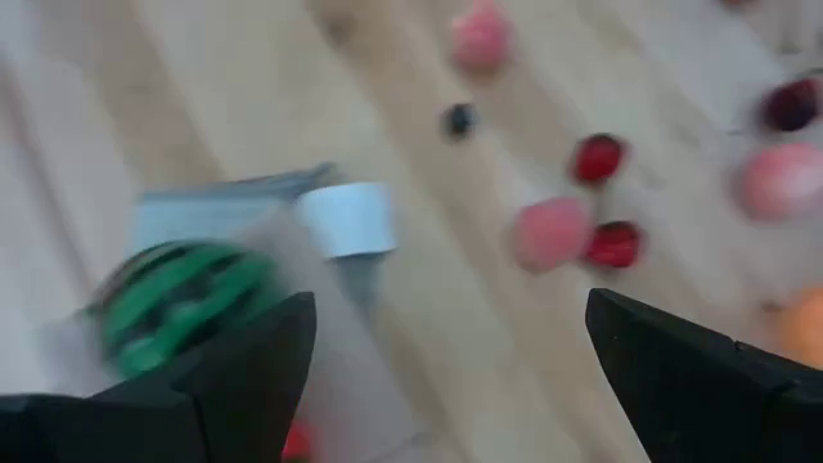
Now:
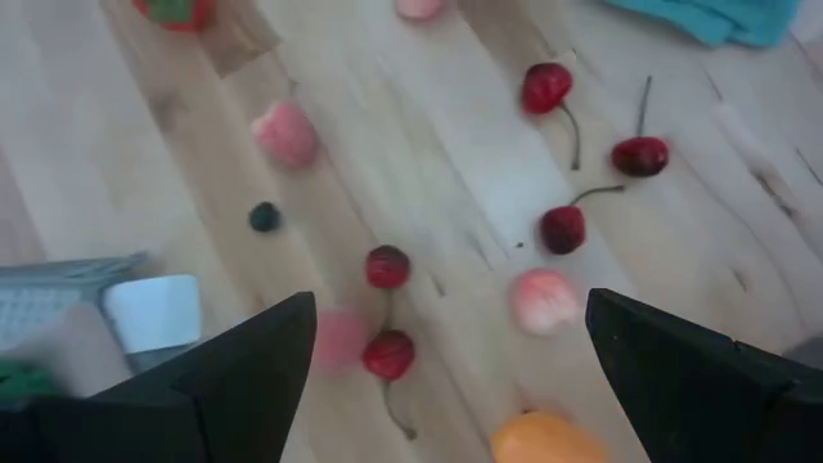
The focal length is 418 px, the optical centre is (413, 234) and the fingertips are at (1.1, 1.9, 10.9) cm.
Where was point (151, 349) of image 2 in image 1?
[349, 254]
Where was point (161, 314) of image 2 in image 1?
[354, 221]
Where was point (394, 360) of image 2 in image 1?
[623, 249]
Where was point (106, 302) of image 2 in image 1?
[299, 209]
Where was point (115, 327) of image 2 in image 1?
[313, 232]
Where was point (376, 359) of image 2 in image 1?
[600, 249]
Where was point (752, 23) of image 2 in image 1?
out of view
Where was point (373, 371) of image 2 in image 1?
[596, 262]
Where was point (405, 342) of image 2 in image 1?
[635, 229]
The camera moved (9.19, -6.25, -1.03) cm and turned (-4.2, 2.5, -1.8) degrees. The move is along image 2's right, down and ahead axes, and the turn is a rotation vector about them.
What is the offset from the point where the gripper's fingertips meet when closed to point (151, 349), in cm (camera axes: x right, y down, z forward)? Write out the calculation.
In image 1: (349, 254)
Lens distortion: small
Corrected for the turn = (349, 254) rotated by (4.2, -2.5, 1.8) degrees = (330, 221)
Parallax in x = 330 - 151 = 179 px
Pixels from centre = 330 - 413 = -83 px
Depth = (focal length * move right - pixels from centre * move ahead) / parallax = (418 * 9.19 - (-83) * (-1.03)) / 179 = (3841.42 - 85.49) / 179 = 3755.93 / 179 = 21.0 cm
Right of the camera ~ -13.4 cm
Down from the camera ~ 5.8 cm
Offset = (right, down, depth) - fingertips = (-13.4, 5.8, 21.0) - (1.1, 1.9, 10.9) = (-14.5, 3.9, 10.1) cm
Would the fingertips close on that exact spot? no
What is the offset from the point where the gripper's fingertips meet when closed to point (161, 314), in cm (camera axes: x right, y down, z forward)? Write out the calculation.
In image 1: (354, 221)
Lens distortion: small
Corrected for the turn = (354, 221) rotated by (4.2, -2.5, 1.8) degrees = (336, 188)
Parallax in x = 336 - 161 = 175 px
Pixels from centre = 336 - 413 = -77 px
Depth = (focal length * move right - pixels from centre * move ahead) / parallax = (418 * 9.19 - (-77) * (-1.03)) / 175 = (3841.42 - 79.31) / 175 = 3762.11 / 175 = 21.5 cm
Right of the camera = (x - centre x) * depth / focal length = (161 - 413) * 21.5 / 418 = -13.0 cm
Down from the camera = (y - centre y) * depth / focal length = (314 - 234) * 21.5 / 418 = 4.1 cm
Offset = (right, down, depth) - fingertips = (-13.0, 4.1, 21.5) - (1.1, 1.9, 10.9) = (-14.1, 2.2, 10.6) cm
Would the fingertips close on that exact spot? no
